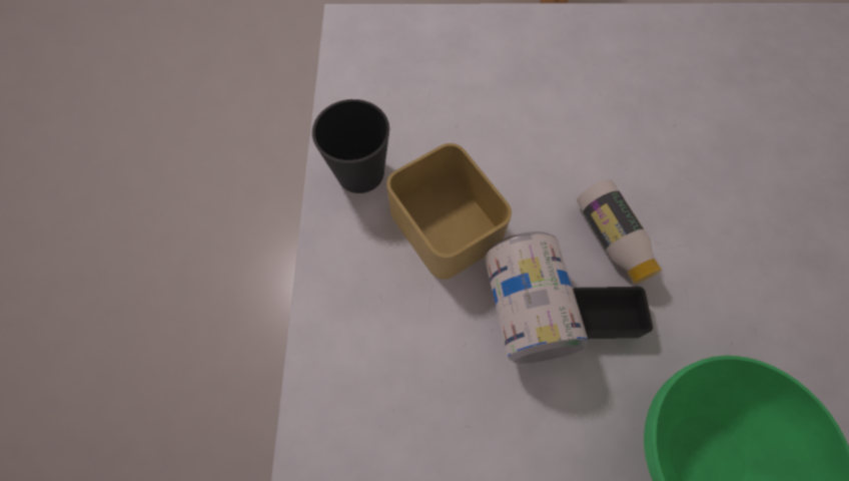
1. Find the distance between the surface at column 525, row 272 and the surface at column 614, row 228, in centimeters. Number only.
12.3
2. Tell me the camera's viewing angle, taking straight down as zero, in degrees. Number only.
24
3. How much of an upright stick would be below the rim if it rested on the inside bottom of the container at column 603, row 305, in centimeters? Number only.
2.1
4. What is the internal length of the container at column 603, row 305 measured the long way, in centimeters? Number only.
6.7
